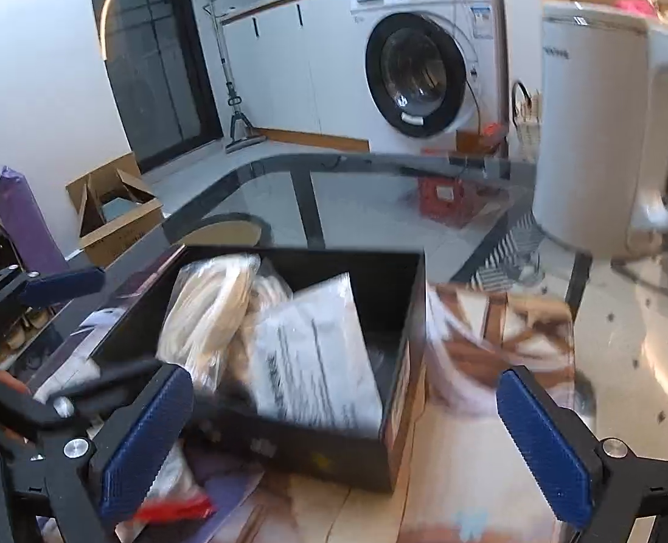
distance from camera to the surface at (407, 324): 0.168 m
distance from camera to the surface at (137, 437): 0.074 m
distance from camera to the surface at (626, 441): 0.491 m
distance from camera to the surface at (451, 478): 0.171 m
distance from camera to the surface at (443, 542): 0.143 m
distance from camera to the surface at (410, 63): 1.296 m
